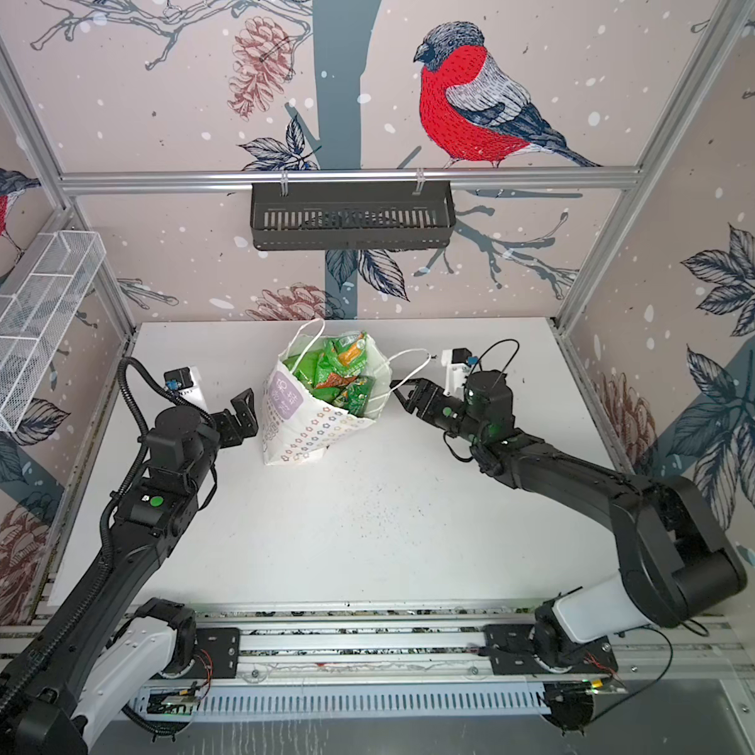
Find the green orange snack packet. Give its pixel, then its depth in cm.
(346, 358), 88.4 cm
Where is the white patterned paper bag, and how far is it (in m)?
(319, 387), 0.870 m
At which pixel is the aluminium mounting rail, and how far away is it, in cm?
(7, 648), 77.1 cm
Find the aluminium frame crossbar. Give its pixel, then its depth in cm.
(75, 180), 93.5 cm
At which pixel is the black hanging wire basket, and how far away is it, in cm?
(316, 216), 107.6 cm
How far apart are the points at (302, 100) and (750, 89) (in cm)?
72.3
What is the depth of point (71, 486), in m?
0.99
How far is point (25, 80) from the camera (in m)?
0.81
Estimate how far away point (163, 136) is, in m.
0.90
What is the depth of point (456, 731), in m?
0.68
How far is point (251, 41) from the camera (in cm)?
79.1
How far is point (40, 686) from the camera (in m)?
0.40
